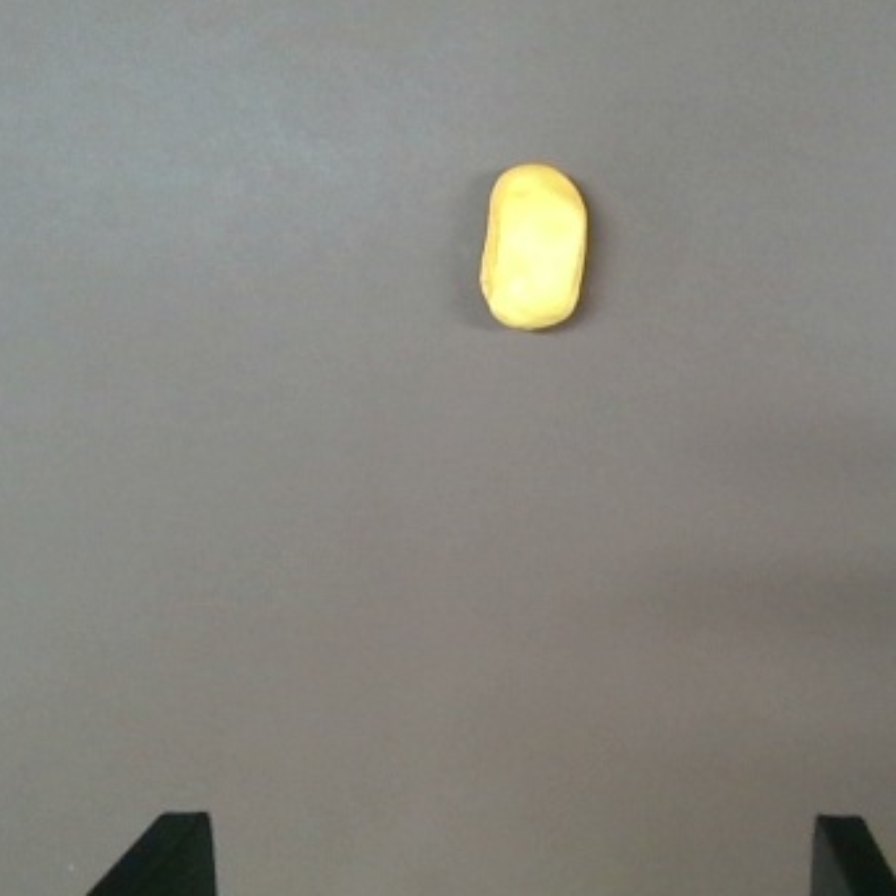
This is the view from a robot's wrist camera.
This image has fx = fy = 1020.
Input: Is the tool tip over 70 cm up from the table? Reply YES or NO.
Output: NO
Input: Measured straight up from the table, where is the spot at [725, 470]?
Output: It's 0.0 cm up.
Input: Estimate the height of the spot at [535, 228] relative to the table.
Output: Its height is 5.0 cm.
